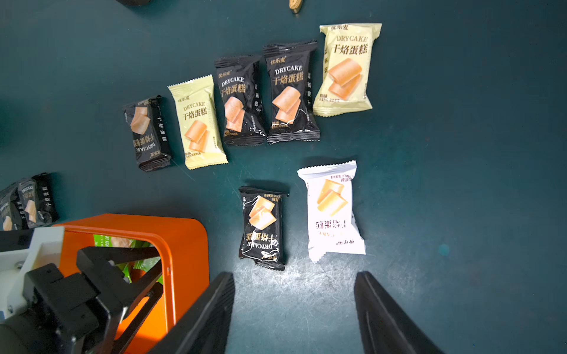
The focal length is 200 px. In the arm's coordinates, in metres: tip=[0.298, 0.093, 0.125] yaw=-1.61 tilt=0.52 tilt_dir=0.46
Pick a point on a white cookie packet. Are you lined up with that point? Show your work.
White cookie packet: pixel (333, 230)
Going straight down, the gripper lands at: (313, 229)
Offset right in the image ≈ 0.020 m
Offset up in the image ≈ 0.001 m
Image right, in the arm's axes = (cos(yaw), sin(yaw)) = (cos(-1.61), sin(-1.61)) = (-0.039, -0.999)
Image up, in the arm's axes = (-sin(yaw), cos(yaw)) = (0.999, -0.039)
Move = offset right · image right + offset up · image up = 0.020 · (-0.039, -0.999) + 0.001 · (0.999, -0.039) = (0.000, -0.020) m
Goal = tip + move = (0.298, 0.093) + (0.000, -0.020) = (0.298, 0.073) m
Distance to move = √(0.000² + (-0.020)²) = 0.02000 m
Lined up (within 0.02 m)? 0.02000 ≥ 0.02, so no
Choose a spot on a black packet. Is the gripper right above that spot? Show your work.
Black packet: pixel (288, 58)
Going straight down, the gripper lands at: (313, 229)
Offset right in the image ≈ -0.025 m
Offset up in the image ≈ 0.156 m
Image right, in the arm's axes = (cos(yaw), sin(yaw)) = (cos(-1.61), sin(-1.61)) = (-0.039, -0.999)
Image up, in the arm's axes = (-sin(yaw), cos(yaw)) = (0.999, -0.039)
Move = offset right · image right + offset up · image up = -0.025 · (-0.039, -0.999) + 0.156 · (0.999, -0.039) = (0.157, 0.019) m
Goal = tip + move = (0.298, 0.093) + (0.157, 0.019) = (0.455, 0.112) m
Distance to move = √(0.157² + 0.019²) = 0.158 m
Lined up (within 0.02 m)? 0.158 ≥ 0.02, so no
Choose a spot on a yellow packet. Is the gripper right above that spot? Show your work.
Yellow packet: pixel (192, 93)
Going straight down, the gripper lands at: (313, 229)
Offset right in the image ≈ -0.138 m
Offset up in the image ≈ 0.135 m
Image right, in the arm's axes = (cos(yaw), sin(yaw)) = (cos(-1.61), sin(-1.61)) = (-0.039, -0.999)
Image up, in the arm's axes = (-sin(yaw), cos(yaw)) = (0.999, -0.039)
Move = offset right · image right + offset up · image up = -0.138 · (-0.039, -0.999) + 0.135 · (0.999, -0.039) = (0.140, 0.133) m
Goal = tip + move = (0.298, 0.093) + (0.140, 0.133) = (0.438, 0.226) m
Distance to move = √(0.140² + 0.133²) = 0.193 m
Lined up (within 0.02 m)? 0.193 ≥ 0.02, so no
